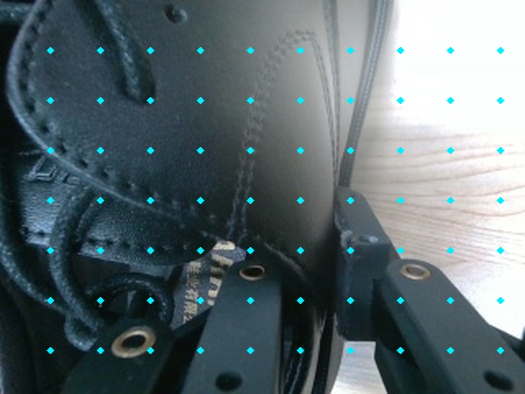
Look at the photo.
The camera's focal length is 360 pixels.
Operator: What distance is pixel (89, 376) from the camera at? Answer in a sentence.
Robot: The depth is 53 millimetres.
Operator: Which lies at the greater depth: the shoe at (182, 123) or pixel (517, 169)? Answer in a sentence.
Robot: I'd go with pixel (517, 169).
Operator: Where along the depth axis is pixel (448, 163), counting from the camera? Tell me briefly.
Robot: Looks like 146 millimetres.
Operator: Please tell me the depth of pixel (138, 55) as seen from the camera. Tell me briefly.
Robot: Close to 64 millimetres.
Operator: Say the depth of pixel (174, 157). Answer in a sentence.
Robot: The camera is 65 millimetres from pixel (174, 157).
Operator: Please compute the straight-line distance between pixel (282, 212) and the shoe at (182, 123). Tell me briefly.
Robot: Looks like 26 millimetres.
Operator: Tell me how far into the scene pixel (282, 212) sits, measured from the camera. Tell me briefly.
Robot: Somewhere near 75 millimetres.
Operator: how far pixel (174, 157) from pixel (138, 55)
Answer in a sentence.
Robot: I get 19 millimetres.
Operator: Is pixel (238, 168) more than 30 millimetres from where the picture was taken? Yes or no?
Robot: yes
